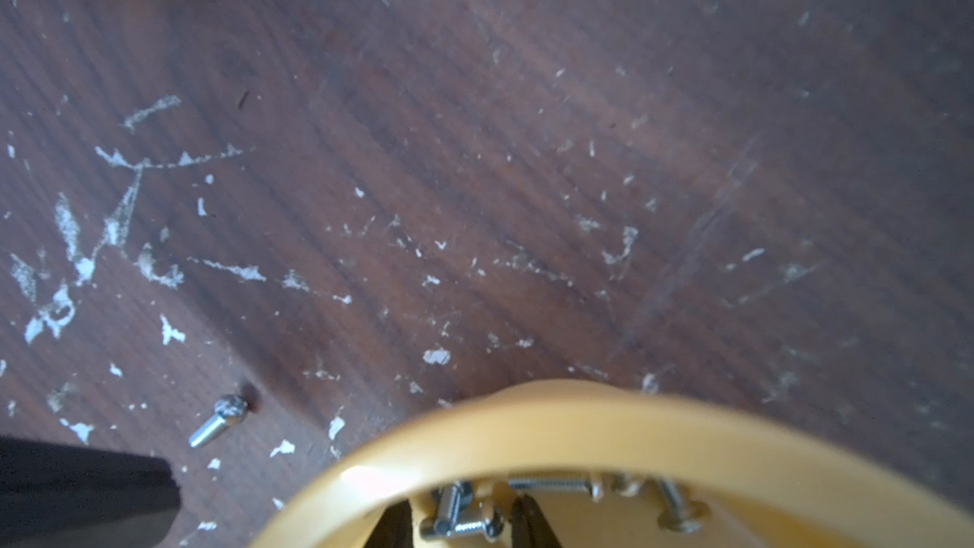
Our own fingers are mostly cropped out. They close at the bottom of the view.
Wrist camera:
In the gripper frame, the vertical correction needed to align with the screw @ (684, 514) is 0.011 m up.
To line the gripper up with the screw @ (684, 514), it needs to move 0.054 m right.
